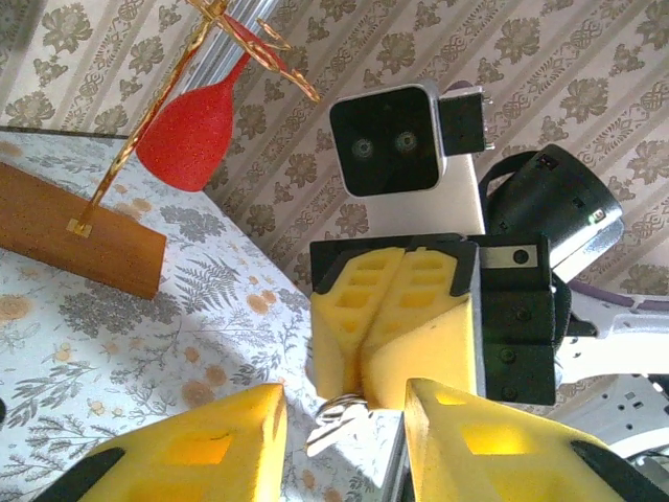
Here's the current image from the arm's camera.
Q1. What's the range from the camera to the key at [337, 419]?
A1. 101 mm.

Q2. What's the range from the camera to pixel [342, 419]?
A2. 101 mm.

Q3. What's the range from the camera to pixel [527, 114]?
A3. 654 mm.

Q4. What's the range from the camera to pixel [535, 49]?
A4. 634 mm.

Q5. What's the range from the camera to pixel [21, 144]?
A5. 553 mm.

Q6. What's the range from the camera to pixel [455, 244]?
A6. 149 mm.

